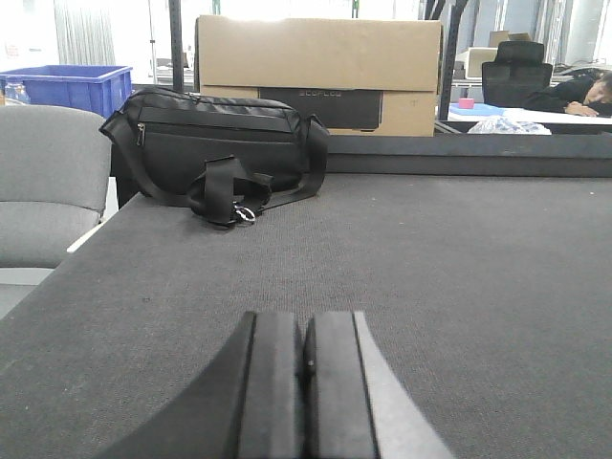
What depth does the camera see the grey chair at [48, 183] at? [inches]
45 inches
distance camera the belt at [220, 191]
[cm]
63 centimeters
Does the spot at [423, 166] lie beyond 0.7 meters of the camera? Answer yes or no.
yes
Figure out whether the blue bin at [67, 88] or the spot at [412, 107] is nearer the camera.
the spot at [412, 107]
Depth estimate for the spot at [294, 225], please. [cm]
65 centimeters
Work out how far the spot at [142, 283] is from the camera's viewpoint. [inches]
19 inches
